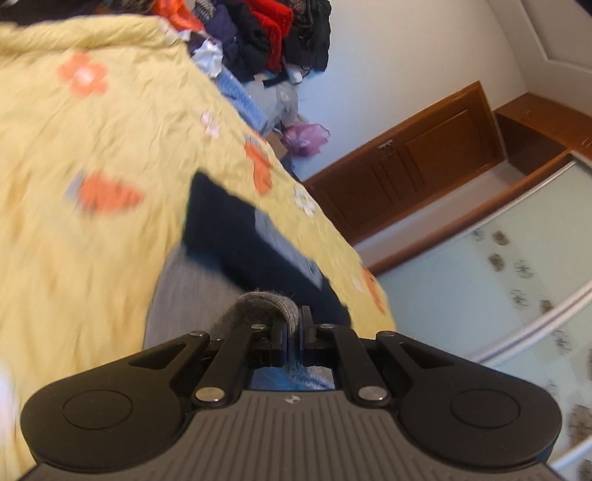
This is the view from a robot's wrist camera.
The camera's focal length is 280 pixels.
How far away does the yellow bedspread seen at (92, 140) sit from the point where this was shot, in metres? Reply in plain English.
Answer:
The range from the camera to the yellow bedspread seen at (92, 140) is 0.242 m.
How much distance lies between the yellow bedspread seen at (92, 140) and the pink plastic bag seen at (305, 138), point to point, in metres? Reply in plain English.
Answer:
The actual distance between the yellow bedspread seen at (92, 140) and the pink plastic bag seen at (305, 138) is close to 1.901 m.
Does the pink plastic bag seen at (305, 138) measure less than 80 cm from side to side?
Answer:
yep
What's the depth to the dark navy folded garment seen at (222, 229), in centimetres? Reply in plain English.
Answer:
Seen from the camera, the dark navy folded garment seen at (222, 229) lies at a depth of 35.8 cm.
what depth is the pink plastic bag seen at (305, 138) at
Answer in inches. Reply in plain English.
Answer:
The camera is separated from the pink plastic bag seen at (305, 138) by 78.0 in.
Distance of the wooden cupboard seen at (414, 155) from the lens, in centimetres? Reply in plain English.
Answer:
From the viewpoint of this photo, the wooden cupboard seen at (414, 155) is 230.0 cm away.
